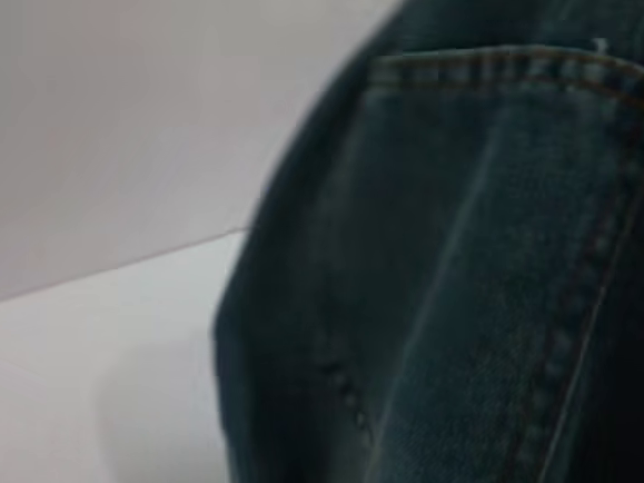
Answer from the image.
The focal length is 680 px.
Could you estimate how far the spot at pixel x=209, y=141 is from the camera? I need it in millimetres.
464mm or so.
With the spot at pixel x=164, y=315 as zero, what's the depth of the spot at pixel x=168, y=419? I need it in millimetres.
Estimated -84mm.
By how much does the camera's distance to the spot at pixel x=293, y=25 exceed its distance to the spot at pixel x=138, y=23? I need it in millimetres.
Looks like 112mm.
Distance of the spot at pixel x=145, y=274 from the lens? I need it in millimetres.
That's 458mm.
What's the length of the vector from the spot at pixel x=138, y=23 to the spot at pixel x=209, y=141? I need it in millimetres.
That's roughly 111mm.
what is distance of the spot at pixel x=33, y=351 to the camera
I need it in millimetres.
It's 355mm away.
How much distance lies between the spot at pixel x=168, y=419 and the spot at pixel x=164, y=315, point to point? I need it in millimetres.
Straight line: 97mm.
